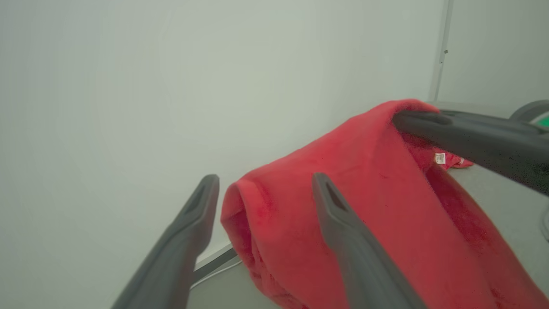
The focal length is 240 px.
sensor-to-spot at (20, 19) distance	32.2 centimeters
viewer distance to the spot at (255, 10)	56.8 centimeters
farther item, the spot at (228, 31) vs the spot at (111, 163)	The spot at (228, 31)
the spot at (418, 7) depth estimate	104.3 centimeters
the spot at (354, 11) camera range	78.6 centimeters
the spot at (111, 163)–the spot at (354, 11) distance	85.0 centimeters
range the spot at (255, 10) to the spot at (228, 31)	9.3 centimeters
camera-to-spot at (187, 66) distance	51.1 centimeters
